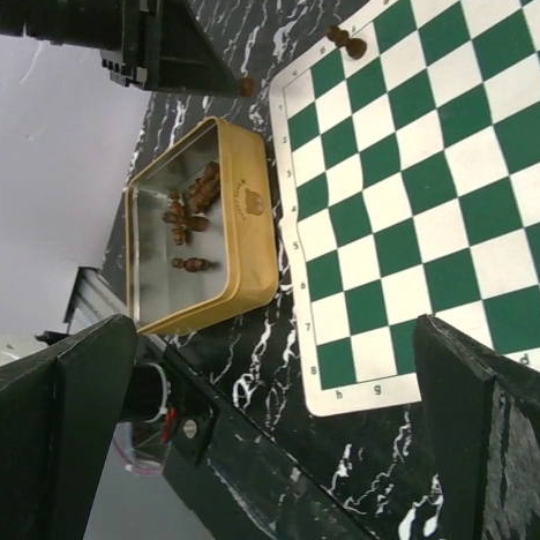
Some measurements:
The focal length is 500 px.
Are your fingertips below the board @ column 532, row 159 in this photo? yes
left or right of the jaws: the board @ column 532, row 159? right
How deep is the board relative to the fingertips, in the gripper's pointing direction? 0.169 m
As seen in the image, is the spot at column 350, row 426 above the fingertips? no
